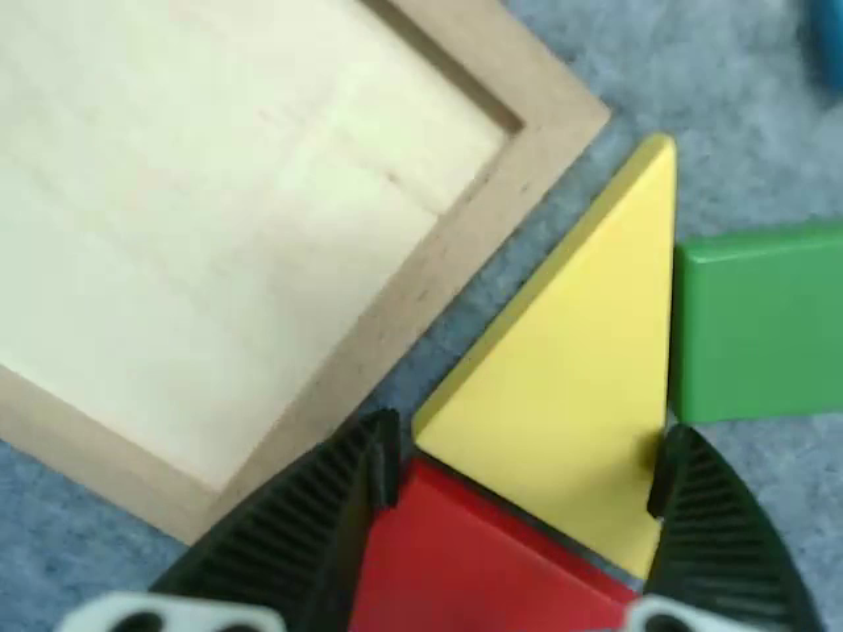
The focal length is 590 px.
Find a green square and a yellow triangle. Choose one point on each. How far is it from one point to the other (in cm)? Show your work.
Green square: pixel (756, 324), depth: about 10.5 cm
Yellow triangle: pixel (578, 368), depth: about 11.1 cm
Offset in the image plane: about 3.1 cm
Depth offset = 11.1 - 10.5 = 0.6 cm
Total distance = sqrt(offset in the image plane^2 + depth offset^2) = sqrt(3.1^2 + 0.6^2) = 3.2 cm
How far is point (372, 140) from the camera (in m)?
0.10
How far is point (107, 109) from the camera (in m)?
0.10
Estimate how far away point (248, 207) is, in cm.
10.8
